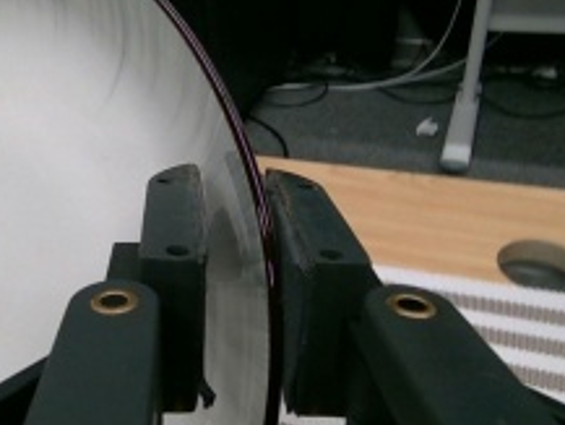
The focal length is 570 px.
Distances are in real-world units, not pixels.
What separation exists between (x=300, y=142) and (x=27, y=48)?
160.3cm

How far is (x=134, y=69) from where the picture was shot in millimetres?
109

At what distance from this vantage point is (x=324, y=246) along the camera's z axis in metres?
0.080

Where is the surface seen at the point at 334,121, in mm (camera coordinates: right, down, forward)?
(153, -282, 1795)

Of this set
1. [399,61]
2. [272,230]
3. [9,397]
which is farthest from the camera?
[399,61]

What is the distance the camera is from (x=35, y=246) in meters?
0.135

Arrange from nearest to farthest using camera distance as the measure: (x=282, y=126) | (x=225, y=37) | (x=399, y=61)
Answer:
(x=225, y=37) → (x=282, y=126) → (x=399, y=61)

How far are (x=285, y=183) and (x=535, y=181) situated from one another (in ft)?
5.060

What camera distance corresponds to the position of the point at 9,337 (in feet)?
0.450

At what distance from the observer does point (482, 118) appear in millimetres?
1767

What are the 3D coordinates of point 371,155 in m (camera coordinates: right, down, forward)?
(0.238, -0.160, 1.636)

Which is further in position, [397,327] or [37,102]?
[37,102]

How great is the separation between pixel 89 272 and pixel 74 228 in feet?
0.038

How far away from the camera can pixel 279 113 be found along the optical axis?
72.96 inches

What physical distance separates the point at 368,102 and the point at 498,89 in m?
0.396

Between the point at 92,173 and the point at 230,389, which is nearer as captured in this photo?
the point at 230,389

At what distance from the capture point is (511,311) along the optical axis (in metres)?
0.349

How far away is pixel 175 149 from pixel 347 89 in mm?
1904

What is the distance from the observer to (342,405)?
0.082 m

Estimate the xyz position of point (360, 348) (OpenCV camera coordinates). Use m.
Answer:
(0.010, 0.017, 0.076)

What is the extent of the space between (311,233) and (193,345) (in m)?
0.023

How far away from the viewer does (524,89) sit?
74.27 inches

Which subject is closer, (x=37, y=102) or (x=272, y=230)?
(x=272, y=230)
